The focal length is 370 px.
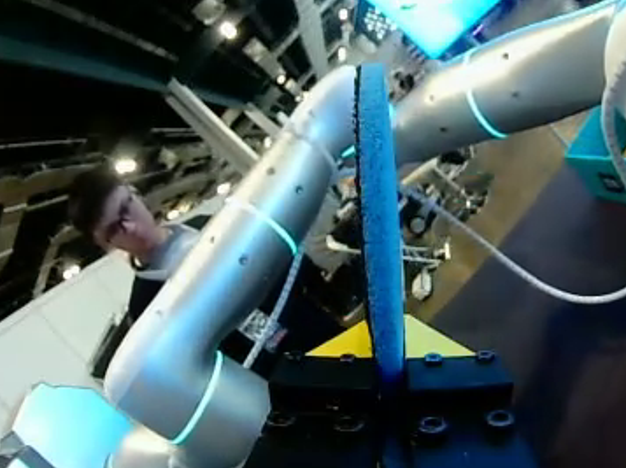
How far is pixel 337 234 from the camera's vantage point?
2.895m

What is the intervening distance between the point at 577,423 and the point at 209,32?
647.1 centimetres

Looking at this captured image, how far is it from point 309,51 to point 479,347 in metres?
6.883

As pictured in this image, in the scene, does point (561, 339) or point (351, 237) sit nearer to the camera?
point (561, 339)

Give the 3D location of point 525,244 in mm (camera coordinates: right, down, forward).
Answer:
(515, 38, 802)

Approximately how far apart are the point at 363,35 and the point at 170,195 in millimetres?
4870

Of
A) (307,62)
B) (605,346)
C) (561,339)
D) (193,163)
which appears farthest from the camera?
(193,163)

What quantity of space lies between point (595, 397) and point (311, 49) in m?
7.173

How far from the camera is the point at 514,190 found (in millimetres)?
2540

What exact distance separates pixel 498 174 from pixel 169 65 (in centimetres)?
547.1

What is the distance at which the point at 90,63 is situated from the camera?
3881 mm

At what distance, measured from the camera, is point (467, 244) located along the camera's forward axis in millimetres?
2631

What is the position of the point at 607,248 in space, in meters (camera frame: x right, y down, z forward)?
(0.549, 0.047, 0.539)

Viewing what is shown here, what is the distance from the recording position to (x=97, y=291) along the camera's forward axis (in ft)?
10.229

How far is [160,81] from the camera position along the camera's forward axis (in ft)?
17.496

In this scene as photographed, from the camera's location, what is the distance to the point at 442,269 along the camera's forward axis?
2.731m

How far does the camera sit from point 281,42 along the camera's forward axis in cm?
652.6

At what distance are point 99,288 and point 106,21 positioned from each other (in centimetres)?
335.0

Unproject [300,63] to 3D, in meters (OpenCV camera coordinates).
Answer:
(-0.349, -3.346, 6.833)

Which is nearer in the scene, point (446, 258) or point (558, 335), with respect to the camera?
point (558, 335)

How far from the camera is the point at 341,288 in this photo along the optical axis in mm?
3617

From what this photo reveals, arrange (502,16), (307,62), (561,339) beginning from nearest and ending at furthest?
(561,339), (502,16), (307,62)

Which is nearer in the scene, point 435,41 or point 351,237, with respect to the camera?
point 435,41
